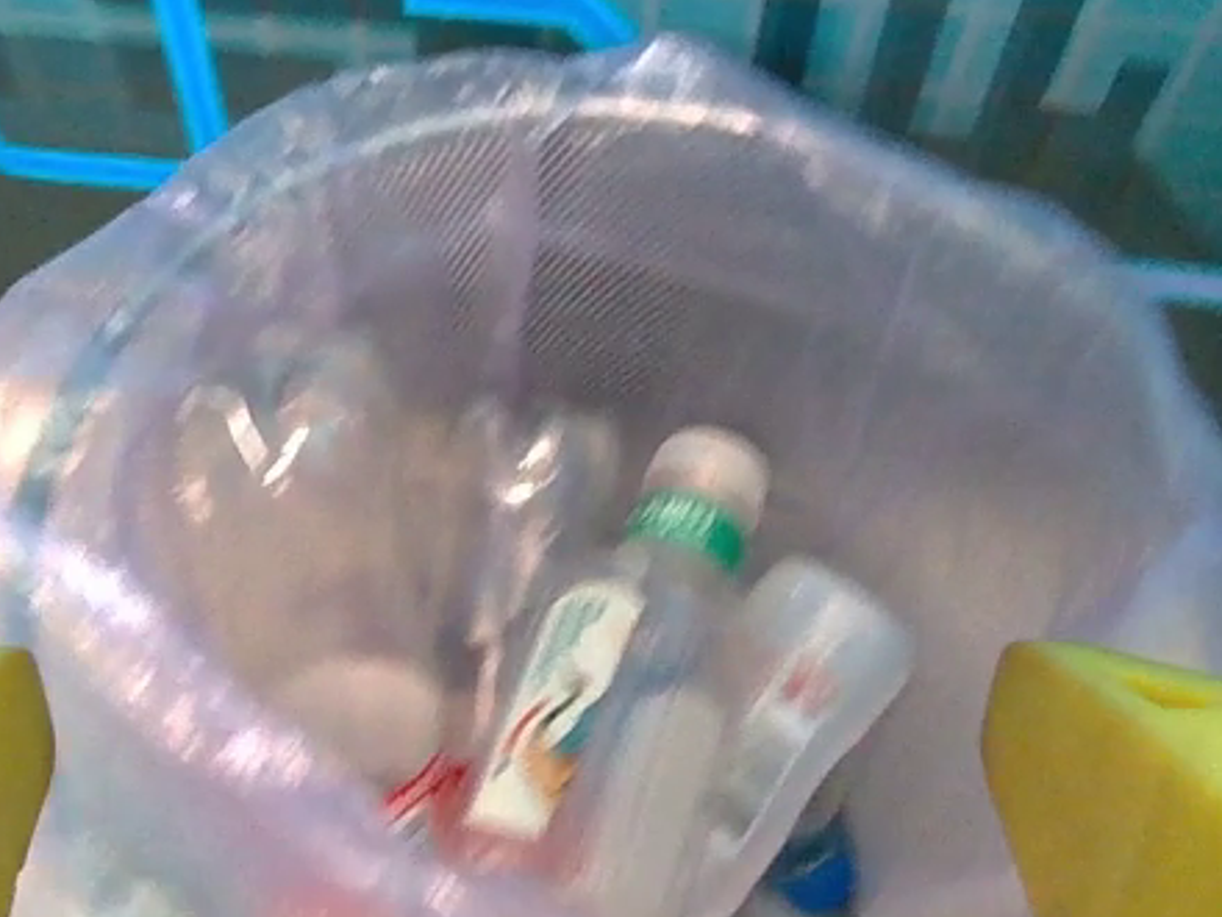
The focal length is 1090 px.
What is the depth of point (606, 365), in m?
0.38
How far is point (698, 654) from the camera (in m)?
0.33
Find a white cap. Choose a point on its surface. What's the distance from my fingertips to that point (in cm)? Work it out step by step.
Where the fingertips would meet: pixel (514, 701), depth ≈ 9.3 cm
White cap: pixel (706, 459), depth ≈ 37.0 cm
Forward = object depth - fingertip depth = 37.0 - 9.3 = 27.7 cm
Right of the fingertips ≈ 6.9 cm
Down from the fingertips ≈ 2.1 cm
Straight-line distance = √(forward² + right² + down²) = √(27.7² + 6.9² + 2.1²) = 28.6 cm
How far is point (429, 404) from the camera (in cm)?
36.7
